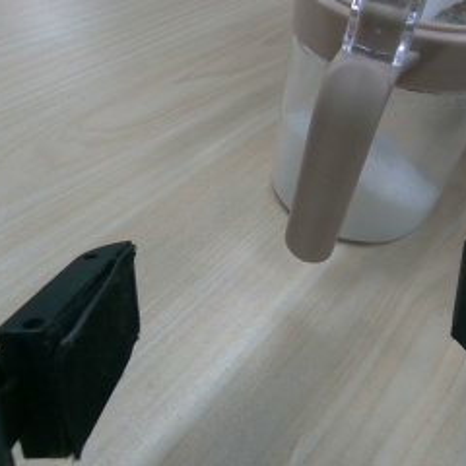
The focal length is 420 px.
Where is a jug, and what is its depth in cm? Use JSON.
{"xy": [399, 65], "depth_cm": 11.2}
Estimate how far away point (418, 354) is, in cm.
15.4
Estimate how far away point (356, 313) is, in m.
0.163
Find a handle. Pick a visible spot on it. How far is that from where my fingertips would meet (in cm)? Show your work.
Where the fingertips would meet: pixel (300, 261), depth ≈ 11.4 cm
Handle: pixel (373, 59), depth ≈ 11.0 cm
Forward = object depth − fingertip depth = 11.0 − 11.4 = -0.4 cm
Right of the fingertips ≈ 1.9 cm
Down from the fingertips ≈ -5.3 cm
Distance = √(forward² + right² + down²) = √((-0.4)² + 1.9² + (-5.3)²) = 5.6 cm
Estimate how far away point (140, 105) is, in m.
0.241
